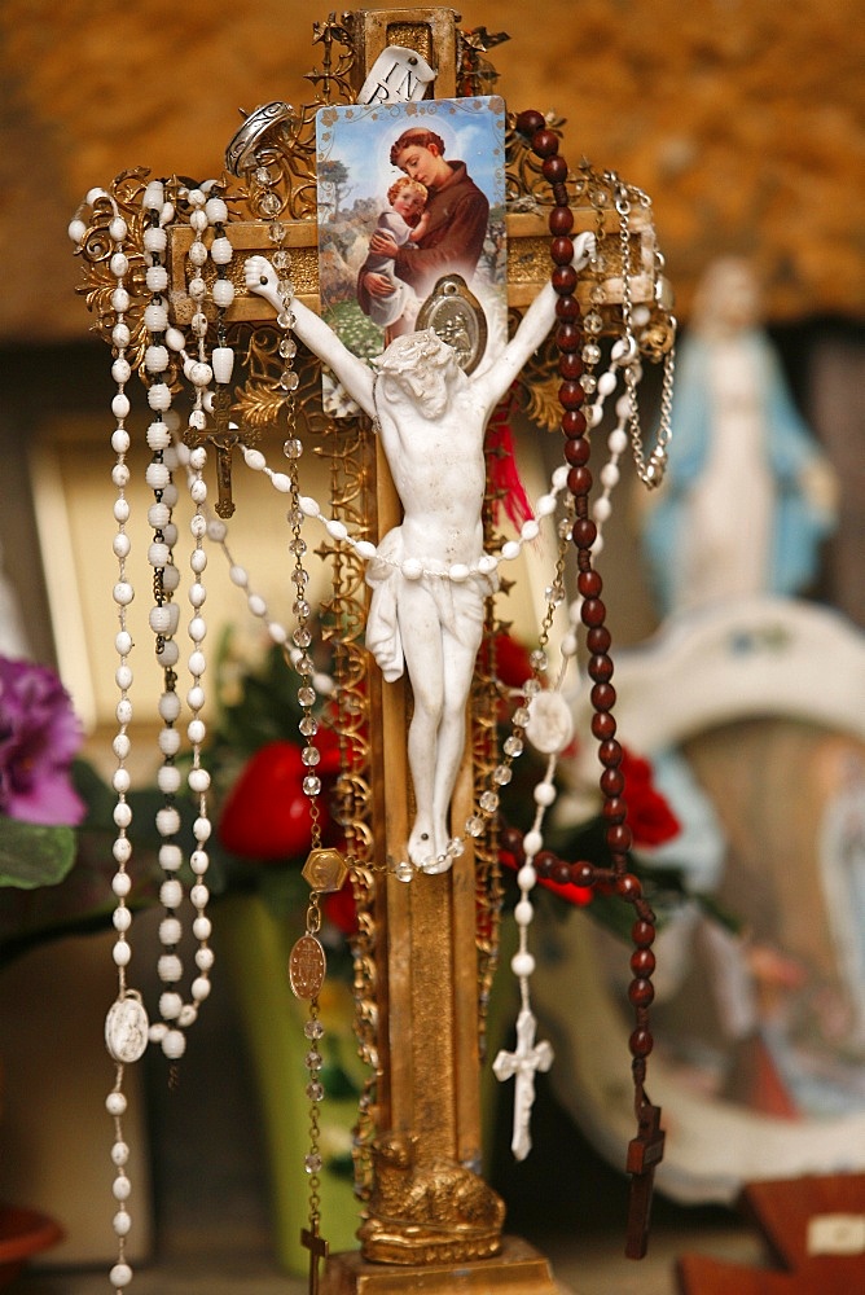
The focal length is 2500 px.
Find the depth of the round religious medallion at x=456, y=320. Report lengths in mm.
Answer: 749 millimeters
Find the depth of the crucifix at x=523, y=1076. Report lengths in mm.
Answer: 766 millimeters
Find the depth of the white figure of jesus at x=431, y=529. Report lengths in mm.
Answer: 737 millimeters
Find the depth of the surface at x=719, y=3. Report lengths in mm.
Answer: 1022 millimeters
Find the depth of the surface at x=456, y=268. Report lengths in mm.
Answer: 748 millimeters
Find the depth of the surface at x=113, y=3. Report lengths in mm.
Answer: 987 millimeters
